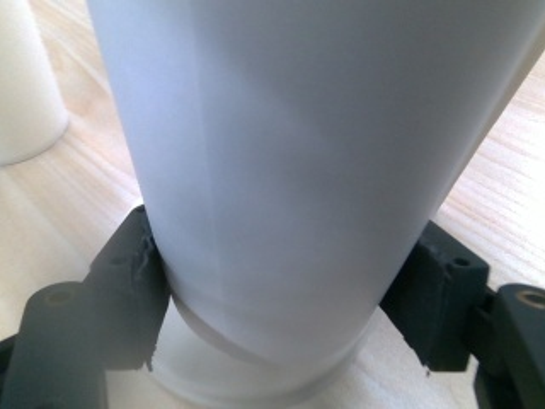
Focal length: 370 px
Do you think the surface at x=7, y=164 or the surface at x=232, y=125 is closer to the camera?
the surface at x=232, y=125
Which of the two, the surface at x=160, y=357 or the surface at x=24, y=65, is further from the camera?
the surface at x=24, y=65
Give me the range from the camera to the surface at x=465, y=282.
about 7.2 cm
Can you tell how far the surface at x=28, y=212 is from the camera?
about 16.0 cm
does the surface at x=34, y=43 sit further than 26 cm away from the lens
Return a boolean.
false
Any idea how far the surface at x=465, y=282 is from the surface at x=7, y=164?
about 20.2 cm
